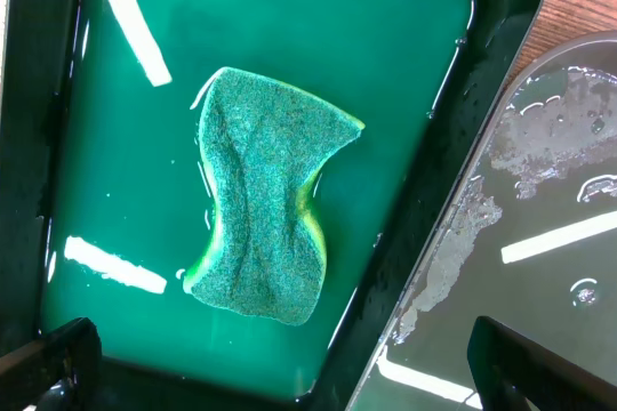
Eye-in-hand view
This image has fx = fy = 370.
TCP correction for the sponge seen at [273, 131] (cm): 0.5 left, 3.1 up
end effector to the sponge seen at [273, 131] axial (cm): 8.4
